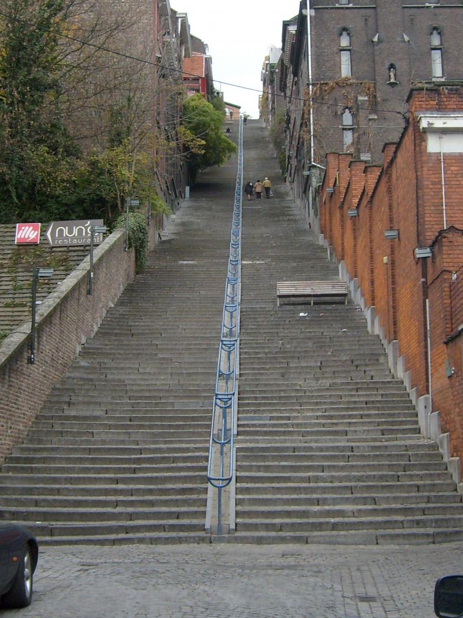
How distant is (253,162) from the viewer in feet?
220

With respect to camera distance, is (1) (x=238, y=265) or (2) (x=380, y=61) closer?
(1) (x=238, y=265)

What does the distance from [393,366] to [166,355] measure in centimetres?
492

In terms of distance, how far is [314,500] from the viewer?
13994mm

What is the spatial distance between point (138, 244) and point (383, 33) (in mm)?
23490

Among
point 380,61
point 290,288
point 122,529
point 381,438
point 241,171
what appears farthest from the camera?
point 241,171

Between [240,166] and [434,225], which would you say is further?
[240,166]

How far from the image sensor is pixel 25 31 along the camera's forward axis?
26103mm

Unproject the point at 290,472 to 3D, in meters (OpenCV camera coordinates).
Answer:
(0.96, 2.65, 14.98)

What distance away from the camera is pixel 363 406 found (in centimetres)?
1758

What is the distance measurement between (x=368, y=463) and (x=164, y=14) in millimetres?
31150

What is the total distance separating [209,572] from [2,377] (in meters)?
6.11

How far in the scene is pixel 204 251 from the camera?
32.5 metres

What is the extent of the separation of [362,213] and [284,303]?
3.15 metres

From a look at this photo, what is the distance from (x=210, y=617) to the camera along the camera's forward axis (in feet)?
27.3

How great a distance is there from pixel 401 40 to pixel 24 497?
120 ft

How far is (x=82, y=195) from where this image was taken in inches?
1076

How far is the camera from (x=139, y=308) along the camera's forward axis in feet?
79.1

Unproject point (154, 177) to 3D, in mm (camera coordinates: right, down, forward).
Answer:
(-2784, -4717, 33004)

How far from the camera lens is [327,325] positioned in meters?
22.7

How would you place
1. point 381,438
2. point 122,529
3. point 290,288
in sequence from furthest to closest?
point 290,288 → point 381,438 → point 122,529

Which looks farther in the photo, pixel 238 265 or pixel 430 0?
pixel 430 0

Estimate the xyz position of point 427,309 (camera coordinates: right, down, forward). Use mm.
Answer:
(3524, 14, 16625)
